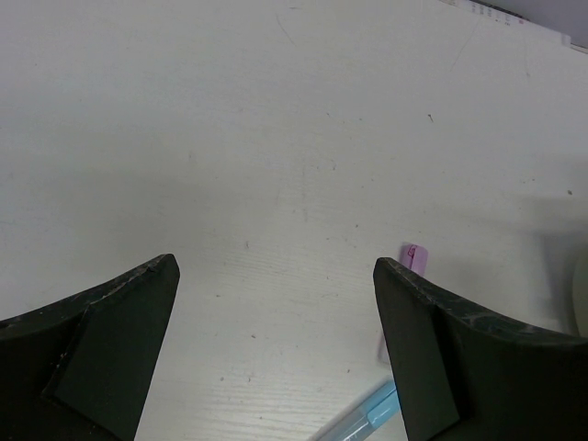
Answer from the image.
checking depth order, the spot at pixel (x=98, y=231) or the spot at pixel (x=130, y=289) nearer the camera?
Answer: the spot at pixel (x=130, y=289)
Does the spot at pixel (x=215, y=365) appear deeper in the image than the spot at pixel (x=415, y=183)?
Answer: no
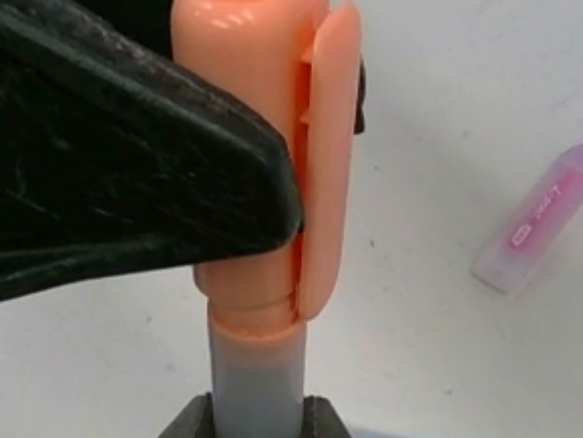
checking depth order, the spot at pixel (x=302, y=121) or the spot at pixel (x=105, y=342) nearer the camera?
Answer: the spot at pixel (x=302, y=121)
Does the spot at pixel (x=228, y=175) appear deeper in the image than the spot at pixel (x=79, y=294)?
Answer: no
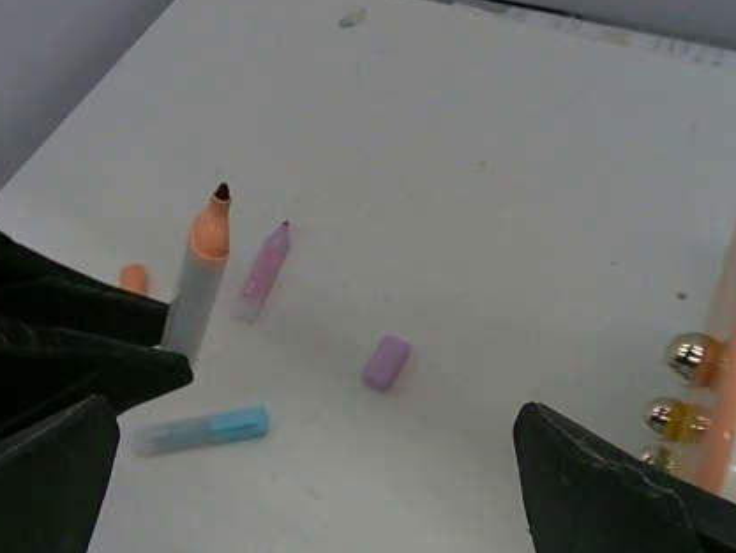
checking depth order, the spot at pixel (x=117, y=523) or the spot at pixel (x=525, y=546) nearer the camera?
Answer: the spot at pixel (x=525, y=546)
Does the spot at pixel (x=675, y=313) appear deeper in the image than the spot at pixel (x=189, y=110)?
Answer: no
